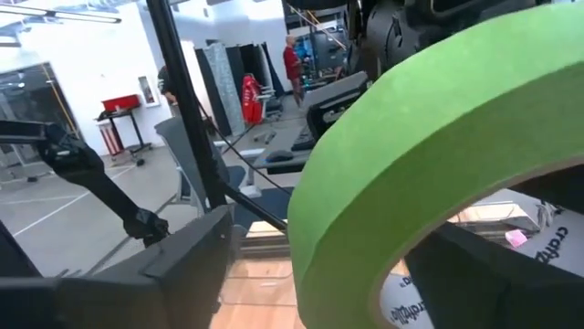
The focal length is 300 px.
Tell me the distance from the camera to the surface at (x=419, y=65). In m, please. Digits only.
0.07
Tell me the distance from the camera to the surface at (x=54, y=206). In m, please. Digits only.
3.88
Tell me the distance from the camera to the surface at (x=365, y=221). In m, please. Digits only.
0.07
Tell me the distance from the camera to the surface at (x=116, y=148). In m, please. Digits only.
5.59
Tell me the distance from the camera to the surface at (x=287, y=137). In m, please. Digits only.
1.60
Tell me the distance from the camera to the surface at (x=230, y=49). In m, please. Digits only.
4.94
